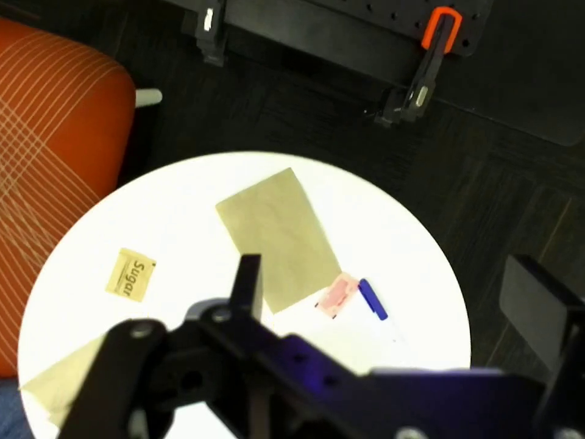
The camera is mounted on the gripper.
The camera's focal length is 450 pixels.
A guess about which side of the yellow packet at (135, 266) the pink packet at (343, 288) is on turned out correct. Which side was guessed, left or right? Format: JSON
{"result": "right"}
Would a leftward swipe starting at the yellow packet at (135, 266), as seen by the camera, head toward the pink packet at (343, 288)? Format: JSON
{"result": "no"}
